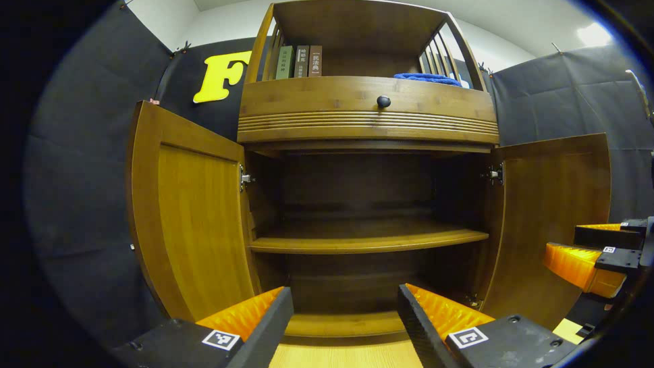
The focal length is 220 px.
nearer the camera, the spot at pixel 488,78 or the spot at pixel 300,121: the spot at pixel 300,121
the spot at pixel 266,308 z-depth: 11 centimetres
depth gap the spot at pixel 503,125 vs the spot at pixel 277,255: 36 centimetres
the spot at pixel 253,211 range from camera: 46 centimetres
